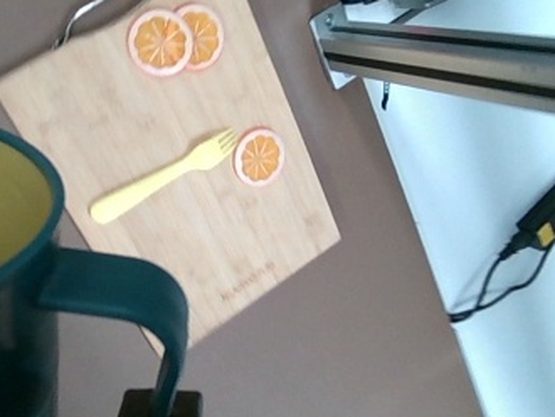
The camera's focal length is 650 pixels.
Measured from the camera, the spot at [441, 190] is 0.828 meters away.
Seen from the camera, the spot at [91, 163] lies at a depth of 0.566 meters.
Relative to the camera, the spot at [295, 140] sits at a depth of 0.670 meters.
